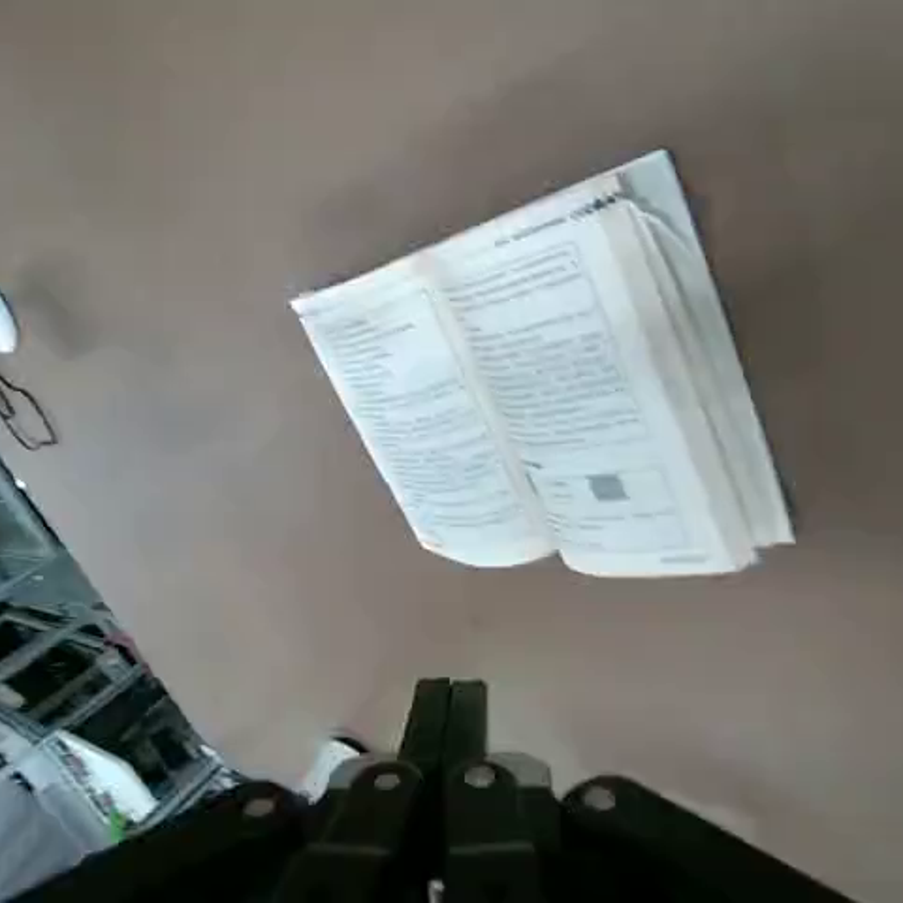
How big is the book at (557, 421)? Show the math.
Physical size ~ 24.2 cm
Endpoints: (478, 226), (620, 576)
Apparent size = sqrt((620 - 478)**2 + (576 - 226)**2) = 378 px
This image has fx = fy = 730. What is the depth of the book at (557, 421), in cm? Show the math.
Depth = focal length * physical size / apparent size = 730 * 24.2 / 378 = 46.7 cm
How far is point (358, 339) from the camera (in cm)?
50.9
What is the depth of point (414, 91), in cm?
42.9
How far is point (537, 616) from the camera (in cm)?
63.1
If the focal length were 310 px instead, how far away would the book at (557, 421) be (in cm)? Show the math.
Depth = focal length * physical size / apparent size = 310 * 24.2 / 378 = 19.8 cm
